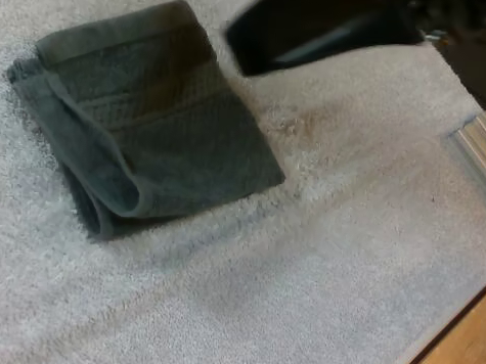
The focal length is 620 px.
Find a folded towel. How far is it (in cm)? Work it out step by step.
Pixel: (155, 126)
Endpoints: (92, 23), (192, 214)
Size in the image = √((192 - 92)² + (214 - 23)²) = 216 px
Physical size ≈ 14.5 cm
Depth = focal length × physical size / size in the image = 620 × 14.5 / 216 = 41.6 cm
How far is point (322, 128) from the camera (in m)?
0.521
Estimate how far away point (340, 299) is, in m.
0.457
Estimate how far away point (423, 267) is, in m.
0.516
